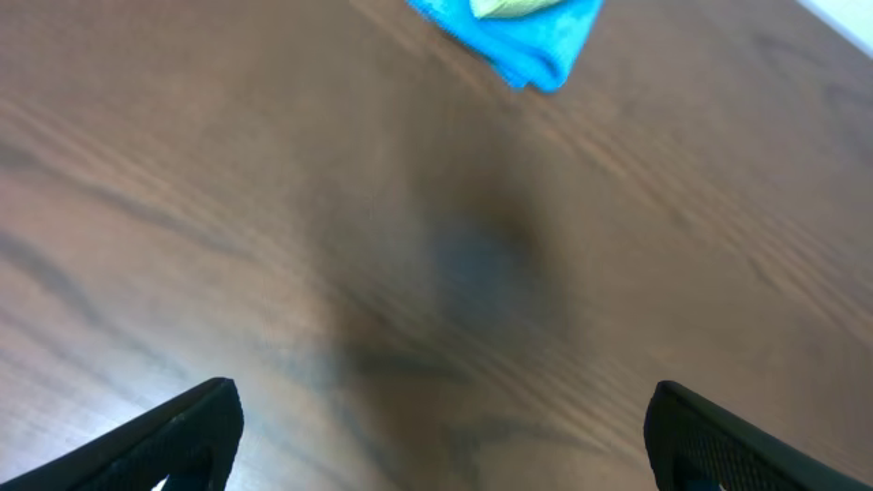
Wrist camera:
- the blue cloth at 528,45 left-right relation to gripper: Right.
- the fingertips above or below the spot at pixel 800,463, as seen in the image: Above.
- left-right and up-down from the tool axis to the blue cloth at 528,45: Right 6.2 centimetres, up 6.2 centimetres.
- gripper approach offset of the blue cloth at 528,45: 27.0 centimetres.
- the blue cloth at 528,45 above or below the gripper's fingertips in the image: Above.
